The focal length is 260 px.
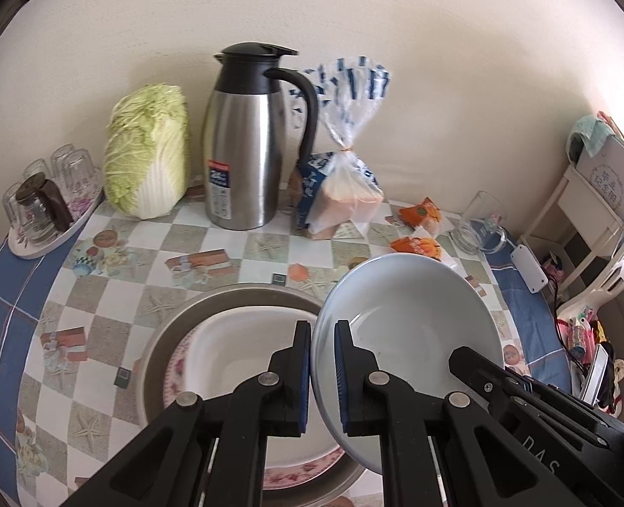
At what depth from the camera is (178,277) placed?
0.329 metres

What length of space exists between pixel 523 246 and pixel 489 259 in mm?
117

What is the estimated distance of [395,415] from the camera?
60 mm

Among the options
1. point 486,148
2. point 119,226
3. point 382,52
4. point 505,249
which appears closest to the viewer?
point 382,52

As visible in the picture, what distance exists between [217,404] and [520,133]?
68.0 cm

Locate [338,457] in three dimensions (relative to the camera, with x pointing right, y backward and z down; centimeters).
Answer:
(2.1, -17.0, 17.0)

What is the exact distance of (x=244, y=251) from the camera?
1.249 feet

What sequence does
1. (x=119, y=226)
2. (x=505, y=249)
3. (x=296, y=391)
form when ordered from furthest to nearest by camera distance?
(x=505, y=249), (x=119, y=226), (x=296, y=391)

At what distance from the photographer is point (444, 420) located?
0.059 metres

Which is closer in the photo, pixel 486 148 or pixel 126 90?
pixel 126 90

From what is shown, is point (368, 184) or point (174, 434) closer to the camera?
point (174, 434)

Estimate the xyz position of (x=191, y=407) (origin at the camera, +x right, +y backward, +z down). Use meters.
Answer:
(-0.037, -0.063, 0.046)

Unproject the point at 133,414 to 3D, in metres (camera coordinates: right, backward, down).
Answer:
(-0.200, -0.198, 0.175)

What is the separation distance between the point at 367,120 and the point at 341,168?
7.8cm

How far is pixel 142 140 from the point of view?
0.264 metres

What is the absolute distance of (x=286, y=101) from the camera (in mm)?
323

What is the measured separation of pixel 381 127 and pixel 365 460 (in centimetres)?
49.0

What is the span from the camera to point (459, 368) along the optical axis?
132 mm

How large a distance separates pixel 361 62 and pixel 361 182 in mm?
176

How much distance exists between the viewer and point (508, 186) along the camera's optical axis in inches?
20.16

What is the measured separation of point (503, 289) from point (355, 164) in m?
0.393

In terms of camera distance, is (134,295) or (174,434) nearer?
(174,434)

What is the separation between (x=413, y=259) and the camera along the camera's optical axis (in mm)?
146
